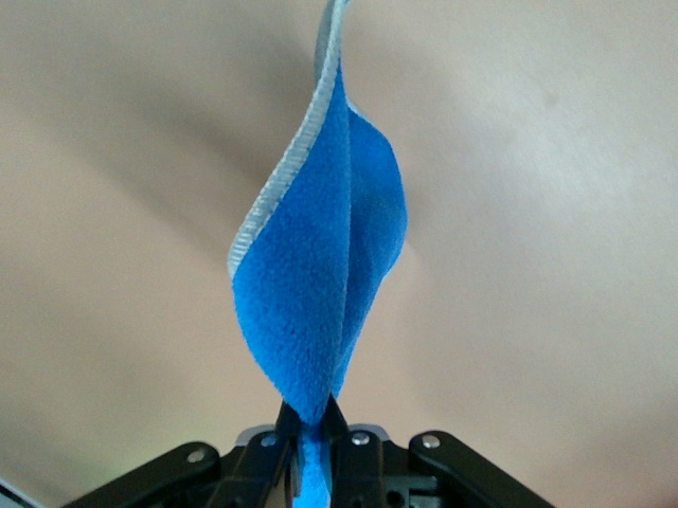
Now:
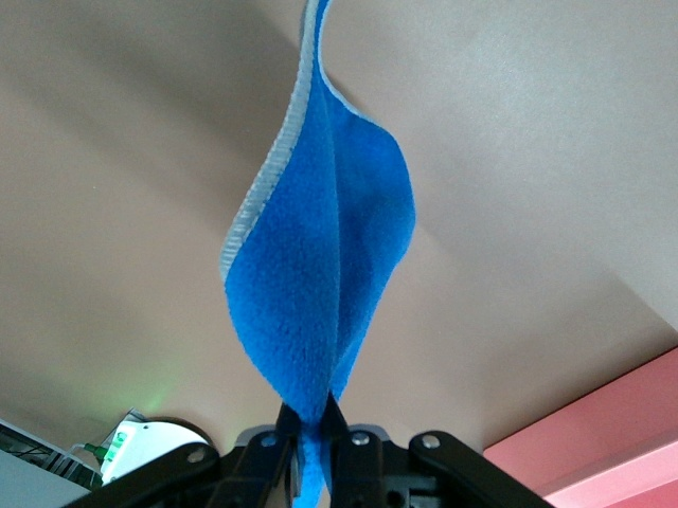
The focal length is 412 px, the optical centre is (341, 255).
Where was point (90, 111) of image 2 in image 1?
[122, 206]
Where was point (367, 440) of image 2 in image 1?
on the gripper
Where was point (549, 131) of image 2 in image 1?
[594, 235]
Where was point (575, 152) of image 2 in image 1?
[626, 257]
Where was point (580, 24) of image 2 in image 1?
[624, 128]
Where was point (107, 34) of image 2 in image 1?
[142, 138]
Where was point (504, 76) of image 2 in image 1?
[542, 179]
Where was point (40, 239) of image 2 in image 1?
[70, 322]
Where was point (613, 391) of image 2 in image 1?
out of view
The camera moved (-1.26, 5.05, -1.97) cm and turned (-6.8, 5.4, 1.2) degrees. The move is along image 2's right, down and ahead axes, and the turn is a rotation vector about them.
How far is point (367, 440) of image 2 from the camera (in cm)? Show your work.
Same point in image 1: it moves with the camera, so can't triangulate
Depth ≈ 11.6 cm
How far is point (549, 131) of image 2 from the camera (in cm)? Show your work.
Same point in image 1: (594, 235)
Lens distortion: small
With the camera's turn undone = (594, 235) rotated by (6.8, -5.4, -1.2) degrees = (545, 183)
Shift in y = 183 - 131 = 52 px
Pixels from centre = 183 - 255 = -72 px
Depth = (focal length · move down - pixels from centre · move ahead) / shift = (412 · 5.05 - (-72) · (-1.97)) / 52 = (2080.6 - 141.84) / 52 = 1938.76 / 52 = 37.3 cm
